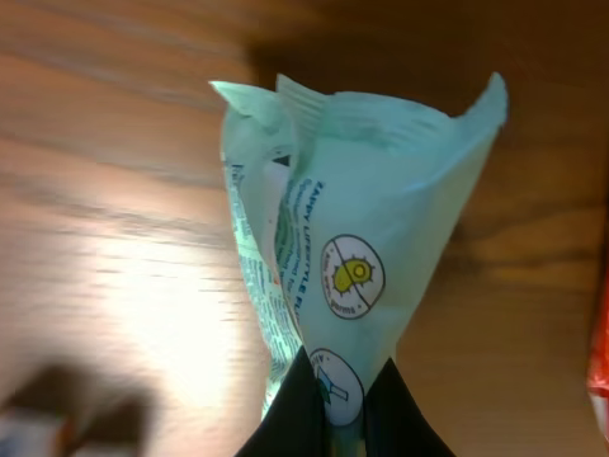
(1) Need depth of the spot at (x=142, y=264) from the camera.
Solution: 15.3 centimeters
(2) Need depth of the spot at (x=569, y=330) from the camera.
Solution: 18.1 centimeters
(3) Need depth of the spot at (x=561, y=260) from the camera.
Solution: 16.7 centimeters
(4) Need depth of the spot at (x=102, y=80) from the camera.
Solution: 12.9 centimeters
